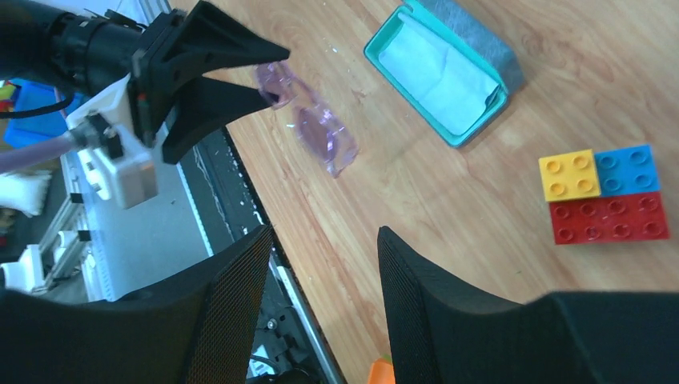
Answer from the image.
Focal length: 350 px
Please tell me the depth of the spot at (82,49) as seen from the camera.
approximately 23.4 cm
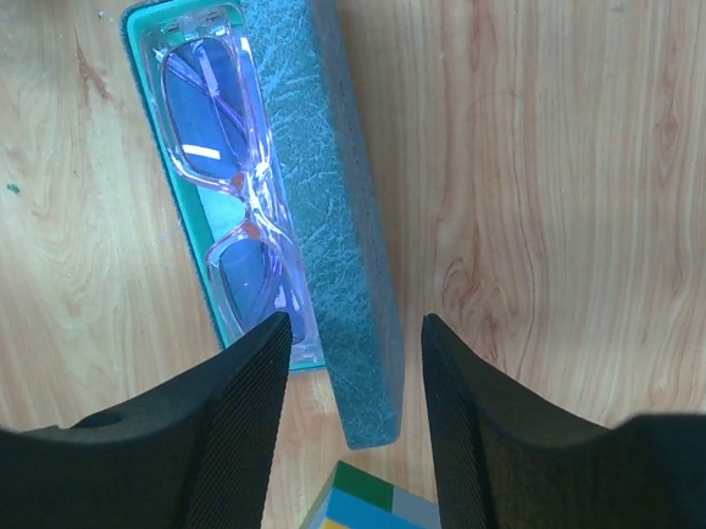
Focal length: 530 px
Please tell me the depth of the spot at (563,511) as seen from the camera.
approximately 4.9 cm
